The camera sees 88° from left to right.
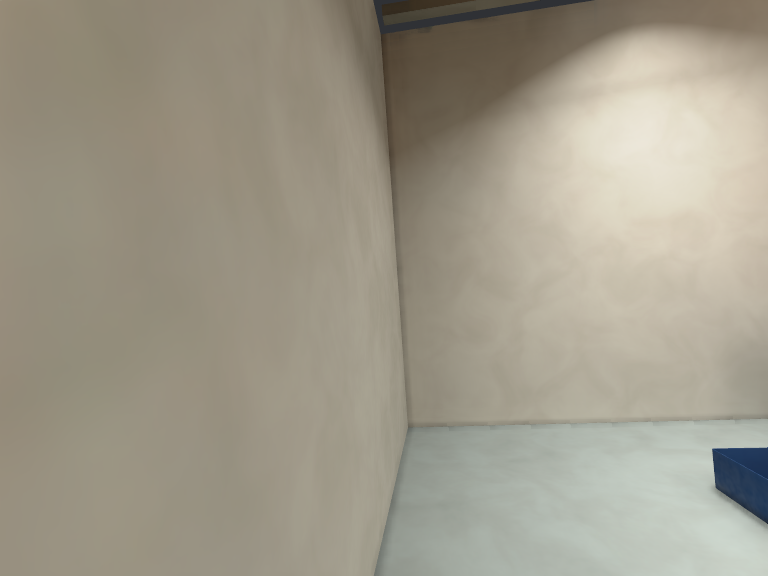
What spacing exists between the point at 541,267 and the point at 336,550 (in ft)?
7.82

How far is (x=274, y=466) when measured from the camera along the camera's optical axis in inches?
26.16

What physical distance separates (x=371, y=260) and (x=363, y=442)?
31.65 inches

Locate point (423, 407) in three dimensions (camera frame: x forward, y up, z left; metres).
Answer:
(2.935, -0.887, -0.293)

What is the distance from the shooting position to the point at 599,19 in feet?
9.27

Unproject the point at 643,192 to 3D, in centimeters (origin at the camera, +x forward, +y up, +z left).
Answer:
(276.0, 66.7, -181.2)

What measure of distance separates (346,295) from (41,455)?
1.00 meters

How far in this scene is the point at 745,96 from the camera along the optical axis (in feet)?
8.81

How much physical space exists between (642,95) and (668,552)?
9.147 feet

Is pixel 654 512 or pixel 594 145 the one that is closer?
pixel 654 512

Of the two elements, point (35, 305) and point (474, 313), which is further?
point (474, 313)

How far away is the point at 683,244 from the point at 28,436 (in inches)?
133.24

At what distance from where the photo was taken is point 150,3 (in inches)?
17.28

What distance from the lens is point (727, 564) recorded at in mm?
1322

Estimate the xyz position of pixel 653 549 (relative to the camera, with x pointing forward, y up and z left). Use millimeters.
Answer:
(1421, -940, -969)

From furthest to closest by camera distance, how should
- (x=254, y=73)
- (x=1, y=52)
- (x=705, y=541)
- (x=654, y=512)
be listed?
(x=654, y=512)
(x=705, y=541)
(x=254, y=73)
(x=1, y=52)

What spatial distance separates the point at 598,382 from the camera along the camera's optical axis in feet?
9.10

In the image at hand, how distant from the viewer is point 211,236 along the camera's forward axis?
52.6cm

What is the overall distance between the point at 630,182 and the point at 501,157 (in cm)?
90.3

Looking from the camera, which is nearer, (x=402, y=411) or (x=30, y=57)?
(x=30, y=57)

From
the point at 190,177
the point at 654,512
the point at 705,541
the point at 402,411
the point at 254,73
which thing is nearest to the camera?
the point at 190,177

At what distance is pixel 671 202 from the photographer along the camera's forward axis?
8.971ft

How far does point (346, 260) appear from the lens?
131.3 centimetres
